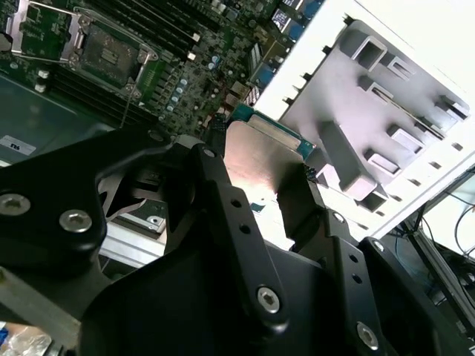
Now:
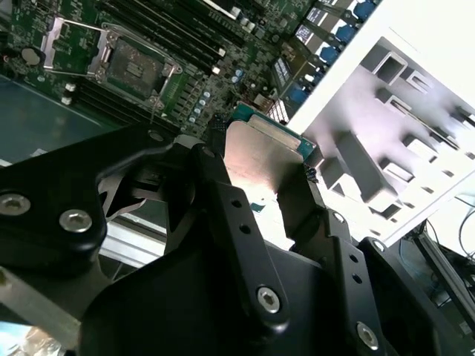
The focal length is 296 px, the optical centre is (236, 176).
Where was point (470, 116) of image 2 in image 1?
[454, 105]
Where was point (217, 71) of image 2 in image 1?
[193, 57]
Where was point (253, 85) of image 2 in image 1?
[230, 72]
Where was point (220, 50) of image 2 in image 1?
[195, 34]
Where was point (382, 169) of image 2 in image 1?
[367, 160]
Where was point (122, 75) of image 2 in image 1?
[97, 62]
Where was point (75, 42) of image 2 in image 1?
[47, 27]
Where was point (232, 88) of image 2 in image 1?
[210, 75]
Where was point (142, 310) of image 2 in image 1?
on the gripper
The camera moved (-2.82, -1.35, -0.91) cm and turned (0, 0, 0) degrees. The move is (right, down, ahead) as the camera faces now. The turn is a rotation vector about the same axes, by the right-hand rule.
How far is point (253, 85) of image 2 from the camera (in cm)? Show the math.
Same point in image 1: (230, 72)
Lens distortion: small
With the camera's turn undone = (230, 72) rotated by (0, 0, 0) degrees = (230, 72)
Disparity in x = 230 - 253 = -23 px
Pixels from centre = 230 - 236 = -6 px
Depth = (focal length × move right - pixels from centre × move ahead) / disparity = (296 × (-2.82) - (-6) × (-0.91)) / (-23) = (-834.72 - 5.46) / (-23) = -840.18 / (-23) = 36.5 cm
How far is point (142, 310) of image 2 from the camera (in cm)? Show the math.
Same point in image 1: it moves with the camera, so can't triangulate
Estimated depth ≈ 5.7 cm
